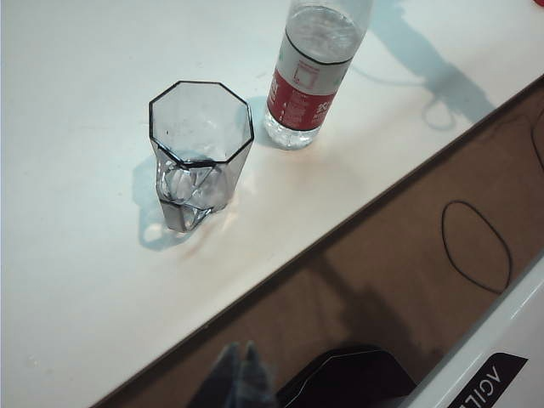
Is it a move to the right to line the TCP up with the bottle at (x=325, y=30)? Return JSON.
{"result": true}

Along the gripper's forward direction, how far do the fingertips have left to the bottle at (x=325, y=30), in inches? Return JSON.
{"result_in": 10.5}

